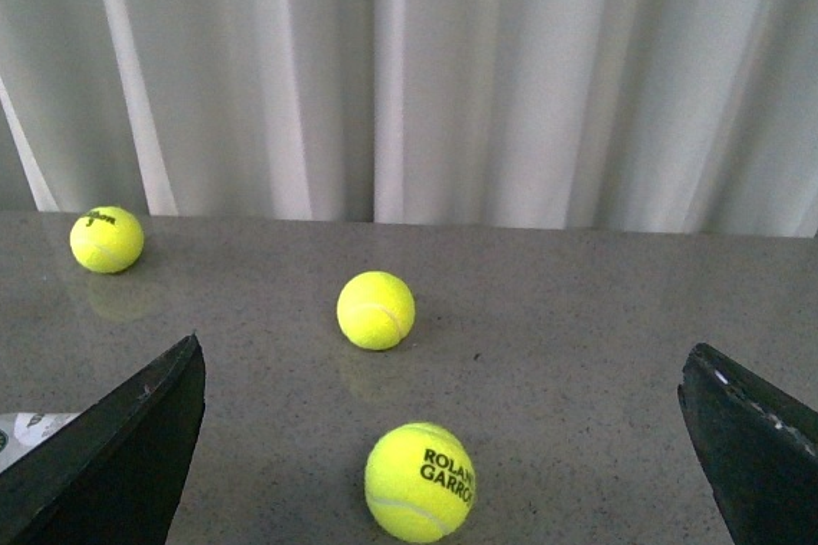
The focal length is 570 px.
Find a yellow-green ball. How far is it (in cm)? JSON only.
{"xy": [419, 478], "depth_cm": 32.0}
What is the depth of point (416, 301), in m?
0.569
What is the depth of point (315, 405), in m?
0.449
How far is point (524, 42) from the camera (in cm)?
59.8
